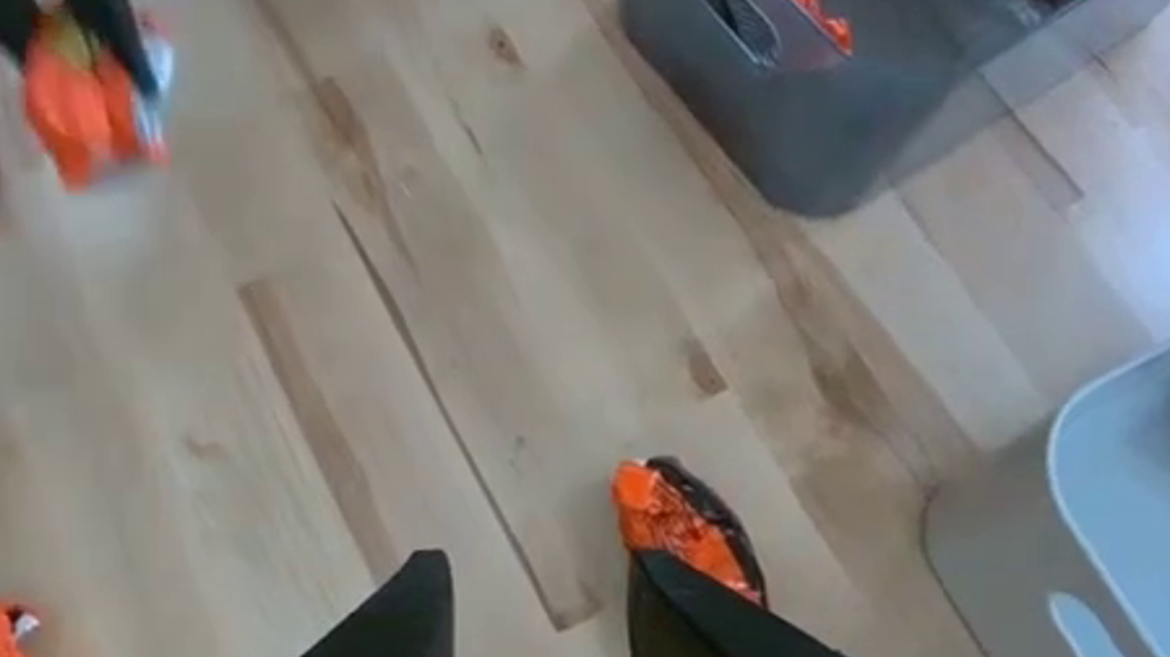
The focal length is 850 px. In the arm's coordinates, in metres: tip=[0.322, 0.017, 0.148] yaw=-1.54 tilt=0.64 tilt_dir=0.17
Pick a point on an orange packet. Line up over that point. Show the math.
Orange packet: at (691, 530)
Spot straight below the gripper: (568, 651)
Offset right in the image ~ 0.037 m
Offset up in the image ~ 0.035 m
Image right, in the arm's axes = (cos(yaw), sin(yaw)) = (cos(-1.54), sin(-1.54)) = (0.031, -1.000)
Image up, in the arm's axes = (-sin(yaw), cos(yaw)) = (1.000, 0.031)
Move = offset right * image right + offset up * image up = 0.037 * (0.031, -1.000) + 0.035 * (1.000, 0.031) = (0.036, -0.036) m
Target = tip + move = (0.322, 0.017) + (0.036, -0.036) = (0.358, -0.019) m
Distance to move = sqrt(0.036**2 + (-0.036)**2) = 0.051 m
Lined up before moving (within 0.02 m)? 0.051 >= 0.02, so no
